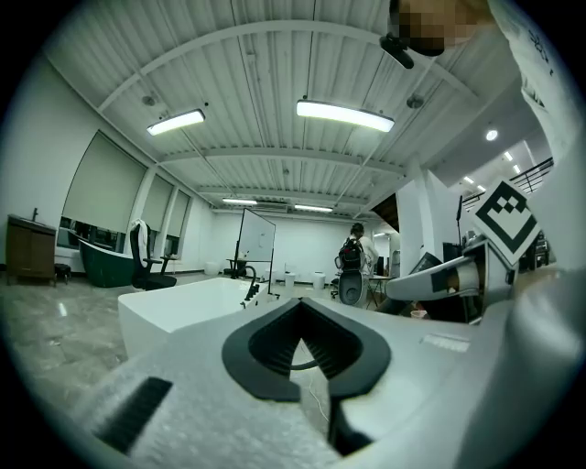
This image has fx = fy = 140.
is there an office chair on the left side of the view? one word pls Yes
pixel (359, 123) further than 3 m from cam Nope
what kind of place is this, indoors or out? Large indoor room
Range to pixel (308, 149)? In m, please. Approximately 2.35 m
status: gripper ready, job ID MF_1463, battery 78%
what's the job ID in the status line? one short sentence The job ID is MF_1463.
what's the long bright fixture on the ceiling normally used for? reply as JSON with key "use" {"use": "lighting the room"}
What depth does the camera see pixel (406, 209) at? In m, please. Approximately 2.66 m
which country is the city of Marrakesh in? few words Morocco
Farther one, the tub at (182, 307) or pixel (278, 288)? Pixel (278, 288)
